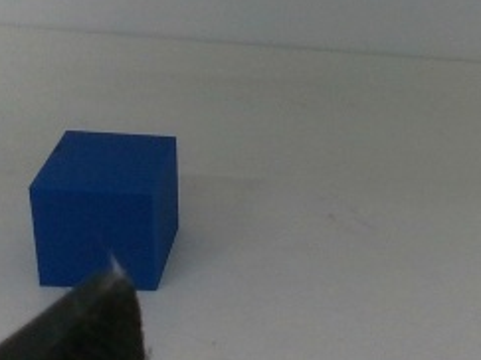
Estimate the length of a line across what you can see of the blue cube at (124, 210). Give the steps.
Real span ~ 6.5 cm
Opposite edges: (29, 207), (178, 213)
Span in the image = sqrt((178 - 29)**2 + (213 - 207)**2) = 149 px
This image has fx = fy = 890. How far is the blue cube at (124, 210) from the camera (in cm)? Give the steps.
Depth = focal length * real span / span in the image = 890 * 6.5 / 149 = 38.8 cm
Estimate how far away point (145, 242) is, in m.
0.379
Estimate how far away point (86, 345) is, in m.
0.096
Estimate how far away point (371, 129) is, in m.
0.552
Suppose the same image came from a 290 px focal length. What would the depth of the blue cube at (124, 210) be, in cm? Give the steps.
Depth = focal length * real span / span in the image = 290 * 6.5 / 149 = 12.7 cm
